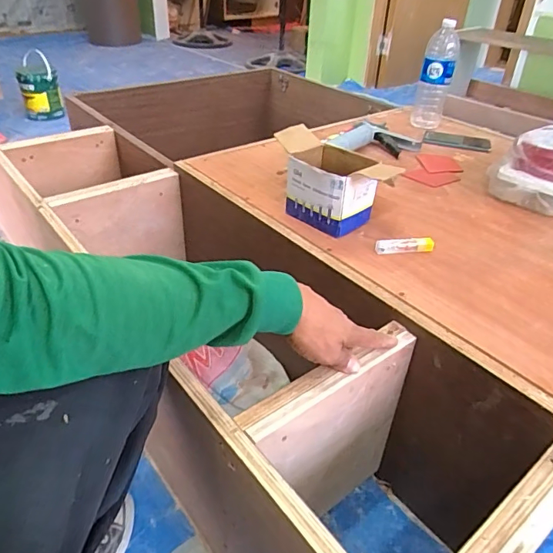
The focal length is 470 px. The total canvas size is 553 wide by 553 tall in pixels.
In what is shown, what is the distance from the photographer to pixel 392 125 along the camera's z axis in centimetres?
122.1

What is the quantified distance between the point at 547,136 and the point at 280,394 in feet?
2.254

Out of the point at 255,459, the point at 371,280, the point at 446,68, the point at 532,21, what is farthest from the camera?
the point at 532,21

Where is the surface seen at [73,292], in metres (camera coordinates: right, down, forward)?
(-0.157, 0.012, 0.364)

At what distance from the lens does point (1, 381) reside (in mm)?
353

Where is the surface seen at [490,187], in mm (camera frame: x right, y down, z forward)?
(394, -164, 866)

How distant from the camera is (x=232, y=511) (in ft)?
1.789

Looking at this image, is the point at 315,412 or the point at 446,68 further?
the point at 446,68

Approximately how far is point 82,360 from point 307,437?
27.5 centimetres

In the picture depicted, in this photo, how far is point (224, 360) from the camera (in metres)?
0.940

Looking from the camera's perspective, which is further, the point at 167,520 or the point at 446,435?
the point at 167,520

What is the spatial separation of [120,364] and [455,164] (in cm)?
83.3

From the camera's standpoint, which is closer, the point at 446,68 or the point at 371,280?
the point at 371,280

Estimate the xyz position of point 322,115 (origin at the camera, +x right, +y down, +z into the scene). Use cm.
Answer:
(15.9, -56.0, 162.9)

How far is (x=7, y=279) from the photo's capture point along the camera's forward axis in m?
0.344

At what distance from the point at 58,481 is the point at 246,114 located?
5.062ft

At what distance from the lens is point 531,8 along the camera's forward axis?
1828 millimetres

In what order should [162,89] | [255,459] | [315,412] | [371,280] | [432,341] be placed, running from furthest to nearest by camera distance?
[162,89] > [371,280] > [432,341] > [315,412] > [255,459]

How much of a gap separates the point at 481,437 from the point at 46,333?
0.511m

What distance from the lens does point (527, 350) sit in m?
0.561

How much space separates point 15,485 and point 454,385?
481mm

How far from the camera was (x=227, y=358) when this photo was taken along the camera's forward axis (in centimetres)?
94.4

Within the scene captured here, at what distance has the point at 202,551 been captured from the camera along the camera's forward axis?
26.80 inches
